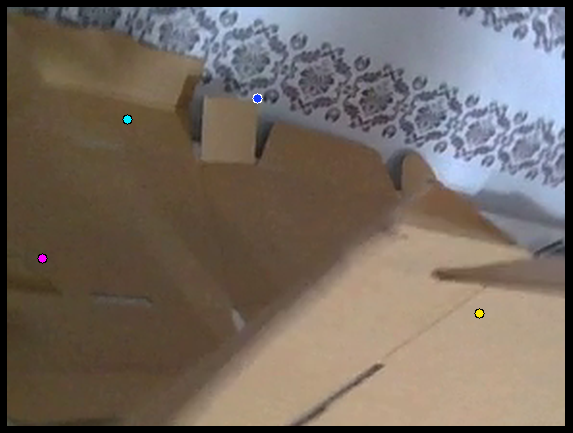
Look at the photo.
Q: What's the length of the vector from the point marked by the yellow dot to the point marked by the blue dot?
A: Roughly 0.476 metres
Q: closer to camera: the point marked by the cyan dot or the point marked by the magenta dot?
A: The point marked by the magenta dot
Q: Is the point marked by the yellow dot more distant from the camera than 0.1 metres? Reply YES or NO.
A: YES
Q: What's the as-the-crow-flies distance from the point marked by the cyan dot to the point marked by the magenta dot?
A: Roughly 0.160 metres
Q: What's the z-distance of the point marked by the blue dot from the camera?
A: Roughly 0.659 metres
